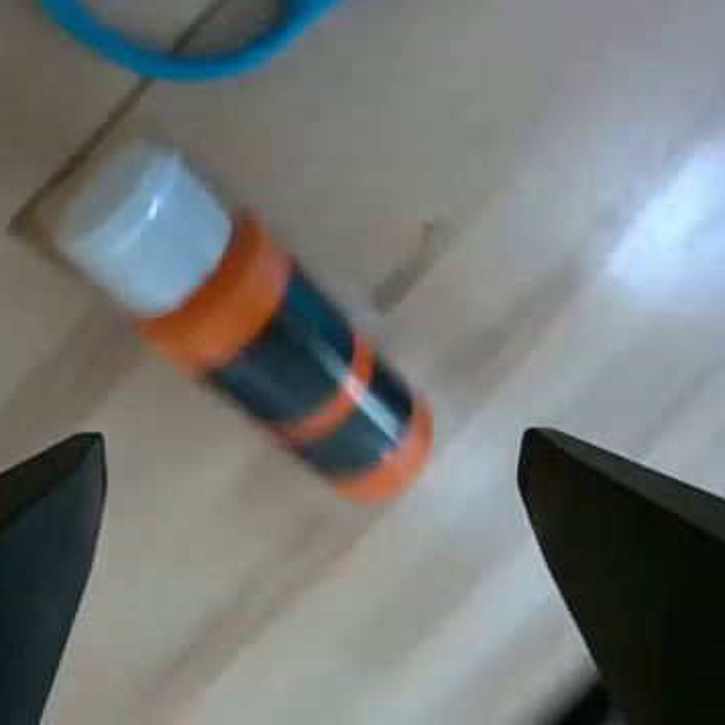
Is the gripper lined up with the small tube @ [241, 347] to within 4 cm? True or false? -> True.
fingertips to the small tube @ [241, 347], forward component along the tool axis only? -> Something like 2.7 cm.
